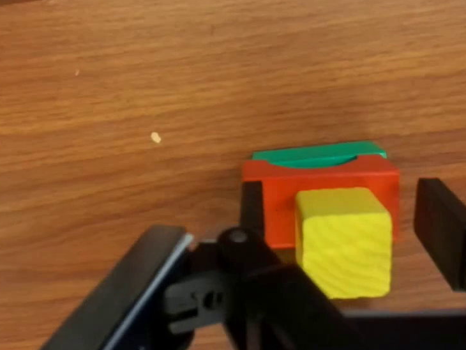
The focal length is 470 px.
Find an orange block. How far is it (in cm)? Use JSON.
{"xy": [370, 172], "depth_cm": 17.8}
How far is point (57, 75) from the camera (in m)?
0.225
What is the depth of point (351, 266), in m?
0.158
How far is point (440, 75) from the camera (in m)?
0.227
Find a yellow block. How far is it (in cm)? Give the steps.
Position in the image: (341, 216)
Edge pixels: (343, 188), (344, 298)
Size in pixels = sqrt((344 - 343)^2 + (298 - 188)^2) = 110 px
Actual size: about 3.8 cm
Distance from the camera = focal length * actual size / size in pixels = 470 * 3.8 / 110 = 16.2 cm
